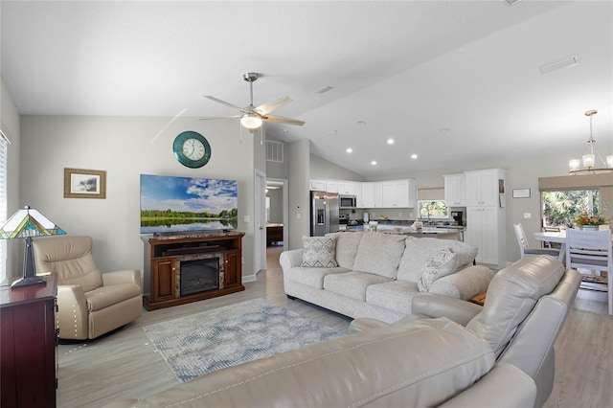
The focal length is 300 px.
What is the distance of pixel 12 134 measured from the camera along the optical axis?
3.30m

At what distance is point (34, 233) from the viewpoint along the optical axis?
7.20 ft

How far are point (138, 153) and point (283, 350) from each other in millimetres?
3522

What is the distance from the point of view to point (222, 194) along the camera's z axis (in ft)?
16.4

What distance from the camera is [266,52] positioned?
3057 millimetres

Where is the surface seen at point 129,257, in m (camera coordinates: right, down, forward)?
(-2.59, 0.78, 4.37)

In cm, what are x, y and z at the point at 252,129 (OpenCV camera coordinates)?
(-66, -91, 363)

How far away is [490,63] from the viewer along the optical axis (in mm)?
3875

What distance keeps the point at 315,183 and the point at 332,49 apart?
5.12m

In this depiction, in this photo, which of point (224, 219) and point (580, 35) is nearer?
point (580, 35)

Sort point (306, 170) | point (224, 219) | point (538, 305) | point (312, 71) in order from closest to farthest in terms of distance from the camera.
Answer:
point (538, 305)
point (312, 71)
point (224, 219)
point (306, 170)

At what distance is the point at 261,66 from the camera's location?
336 centimetres

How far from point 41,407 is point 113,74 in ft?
9.58

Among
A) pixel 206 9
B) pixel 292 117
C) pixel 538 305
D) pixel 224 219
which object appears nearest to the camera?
pixel 538 305

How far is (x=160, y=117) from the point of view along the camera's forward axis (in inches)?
181

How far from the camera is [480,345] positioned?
0.74 meters

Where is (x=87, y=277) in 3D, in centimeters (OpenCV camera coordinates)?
(-257, 86, 350)

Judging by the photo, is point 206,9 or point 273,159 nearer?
point 206,9

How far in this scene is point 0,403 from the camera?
1.67 meters

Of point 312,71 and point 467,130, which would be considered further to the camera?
point 467,130

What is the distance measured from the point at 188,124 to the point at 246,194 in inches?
59.8

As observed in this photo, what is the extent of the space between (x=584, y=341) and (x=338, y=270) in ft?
8.39

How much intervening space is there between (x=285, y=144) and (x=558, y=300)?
275 inches
